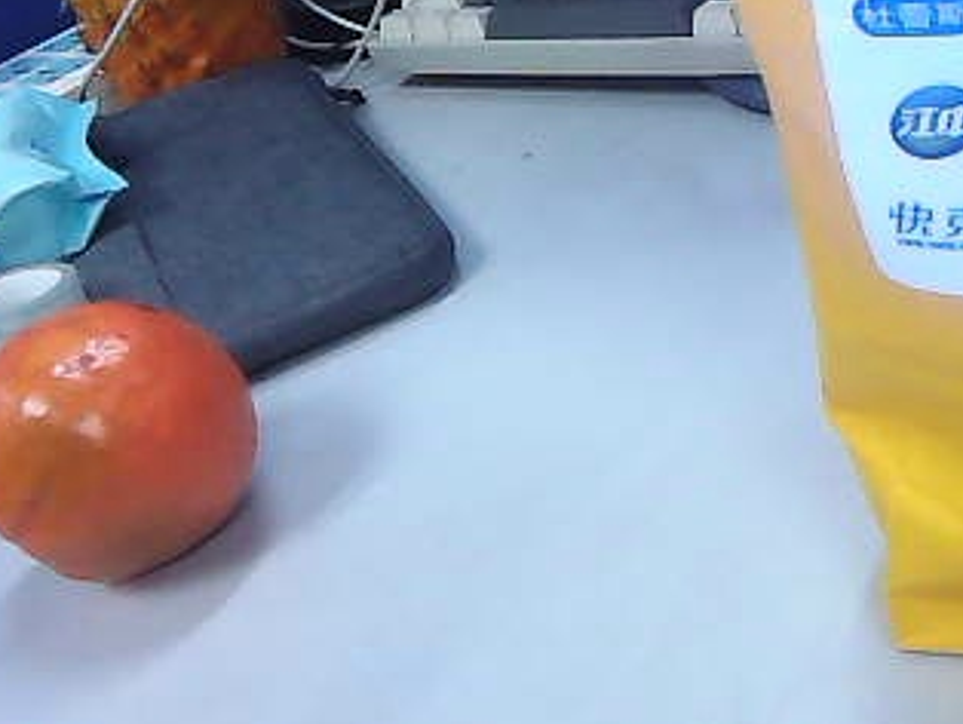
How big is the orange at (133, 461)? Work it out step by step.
Real span ≈ 7.9 cm
Edge pixels: (10, 338), (210, 538)
Span in pixels = √((210 − 10)² + (538 − 338)²) = 283 px
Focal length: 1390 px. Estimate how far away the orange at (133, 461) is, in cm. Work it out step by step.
Distance = focal length × real span / span in pixels = 1390 × 7.9 / 283 = 38.8 cm
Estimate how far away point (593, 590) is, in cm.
36.6
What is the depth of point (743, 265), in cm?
49.6
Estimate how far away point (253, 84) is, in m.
0.71
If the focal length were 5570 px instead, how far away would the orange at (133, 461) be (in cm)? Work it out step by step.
Distance = focal length × real span / span in pixels = 5570 × 7.9 / 283 = 155.5 cm
